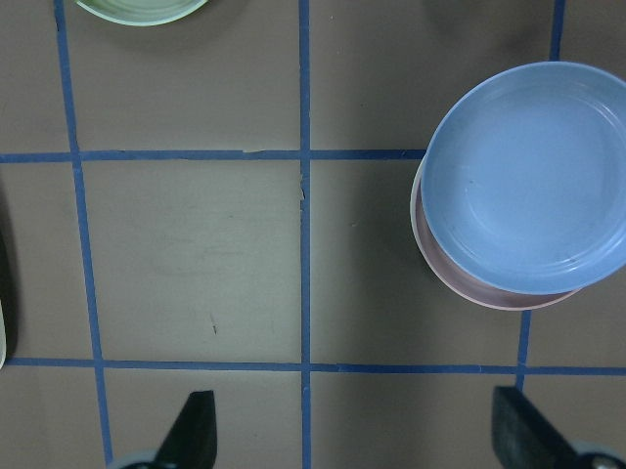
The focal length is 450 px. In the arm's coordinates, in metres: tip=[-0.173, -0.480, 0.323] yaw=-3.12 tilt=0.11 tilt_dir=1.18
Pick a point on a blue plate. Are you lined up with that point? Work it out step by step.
Blue plate: at (524, 176)
Spot straight below the gripper: (341, 226)
Error right in the picture: about 0.169 m
Error up in the picture: about 0.055 m
Picture right, in the arm's axes = (cos(yaw), sin(yaw)) = (cos(-3.12), sin(-3.12)) = (-1.000, -0.022)
Picture up, in the arm's axes = (-sin(yaw), cos(yaw)) = (0.022, -1.000)
Move = error right * picture right + error up * picture up = 0.169 * (-1.000, -0.022) + 0.055 * (0.022, -1.000) = (-0.168, -0.059) m
New position = tip + move = (-0.173, -0.480) + (-0.168, -0.059) = (-0.341, -0.539) m
Distance to move = sqrt((-0.168)^2 + (-0.059)^2) = 0.178 m
Lined up (within 0.02 m)? 0.178 >= 0.02, so no
